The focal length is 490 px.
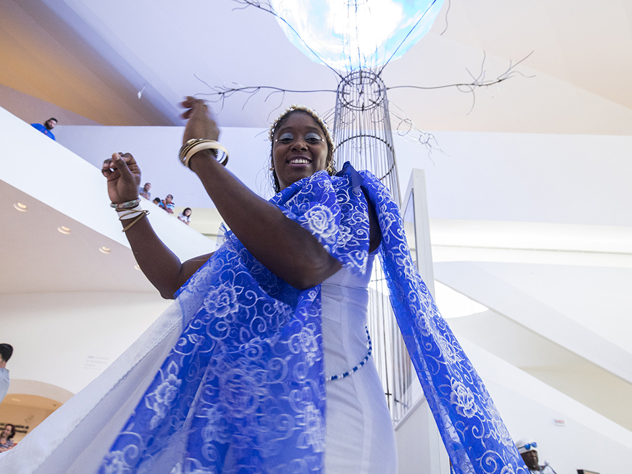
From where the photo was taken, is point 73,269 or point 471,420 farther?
point 73,269

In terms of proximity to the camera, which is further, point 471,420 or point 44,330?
point 44,330

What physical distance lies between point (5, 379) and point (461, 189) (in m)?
5.57

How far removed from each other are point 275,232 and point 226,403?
21cm

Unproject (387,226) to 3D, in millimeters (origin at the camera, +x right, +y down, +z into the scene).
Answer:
(107, -16, 745)

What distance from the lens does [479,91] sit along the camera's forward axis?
24.1 ft

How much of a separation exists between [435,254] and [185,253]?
12.4ft

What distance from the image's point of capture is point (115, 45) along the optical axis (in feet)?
22.9

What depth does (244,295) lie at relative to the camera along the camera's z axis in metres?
0.63

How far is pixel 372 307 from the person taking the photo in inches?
73.9

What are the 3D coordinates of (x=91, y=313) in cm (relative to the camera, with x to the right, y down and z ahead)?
(-317, 108, 678)

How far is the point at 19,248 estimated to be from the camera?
229 inches

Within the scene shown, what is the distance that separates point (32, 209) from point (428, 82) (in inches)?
211

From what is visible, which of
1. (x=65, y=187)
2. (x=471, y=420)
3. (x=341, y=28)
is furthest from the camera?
(x=65, y=187)

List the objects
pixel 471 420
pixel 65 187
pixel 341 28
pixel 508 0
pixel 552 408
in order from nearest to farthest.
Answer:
1. pixel 471 420
2. pixel 341 28
3. pixel 65 187
4. pixel 508 0
5. pixel 552 408

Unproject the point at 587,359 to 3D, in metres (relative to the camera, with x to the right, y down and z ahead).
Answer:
(3.43, 1.55, 6.36)

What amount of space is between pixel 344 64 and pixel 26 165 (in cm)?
431

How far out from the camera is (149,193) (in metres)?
6.88

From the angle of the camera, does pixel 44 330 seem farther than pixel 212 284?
Yes

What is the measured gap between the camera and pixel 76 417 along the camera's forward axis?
512 millimetres

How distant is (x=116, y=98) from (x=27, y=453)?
8.67 m

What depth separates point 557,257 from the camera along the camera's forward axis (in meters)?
7.50

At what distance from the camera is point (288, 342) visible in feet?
1.91
